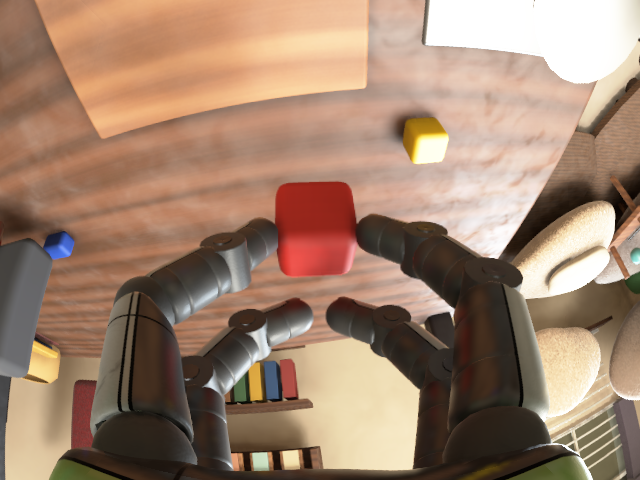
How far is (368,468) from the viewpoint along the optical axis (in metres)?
1.789

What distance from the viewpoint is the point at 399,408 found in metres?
2.023

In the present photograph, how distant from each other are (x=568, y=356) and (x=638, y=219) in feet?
2.861

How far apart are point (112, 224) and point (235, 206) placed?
0.490 ft

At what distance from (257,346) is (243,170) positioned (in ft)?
0.654

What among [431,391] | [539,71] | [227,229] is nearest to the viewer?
[431,391]

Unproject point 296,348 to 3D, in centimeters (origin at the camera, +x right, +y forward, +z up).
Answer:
(-16.3, 212.1, -75.5)

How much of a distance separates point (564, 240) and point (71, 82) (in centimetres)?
166.1

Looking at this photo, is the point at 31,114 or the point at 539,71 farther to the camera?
the point at 539,71

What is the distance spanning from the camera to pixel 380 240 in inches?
4.50

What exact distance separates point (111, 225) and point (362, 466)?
2.241 m

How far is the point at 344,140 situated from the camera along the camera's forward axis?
0.879 feet

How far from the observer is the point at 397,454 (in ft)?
5.998

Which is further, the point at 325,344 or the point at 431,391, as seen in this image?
the point at 325,344

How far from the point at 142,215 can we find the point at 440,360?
31.8 cm

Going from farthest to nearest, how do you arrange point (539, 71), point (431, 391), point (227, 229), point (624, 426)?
point (624, 426) → point (227, 229) → point (539, 71) → point (431, 391)

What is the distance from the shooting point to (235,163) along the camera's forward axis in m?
0.272

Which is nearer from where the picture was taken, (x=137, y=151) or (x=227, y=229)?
(x=137, y=151)

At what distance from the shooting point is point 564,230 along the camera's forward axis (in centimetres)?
115.8

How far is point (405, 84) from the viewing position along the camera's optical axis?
226 mm

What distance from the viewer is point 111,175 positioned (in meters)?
0.253

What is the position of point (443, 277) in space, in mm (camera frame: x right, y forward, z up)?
(36, 88, -11)

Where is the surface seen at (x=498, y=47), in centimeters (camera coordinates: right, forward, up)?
(14.4, 19.6, 15.6)
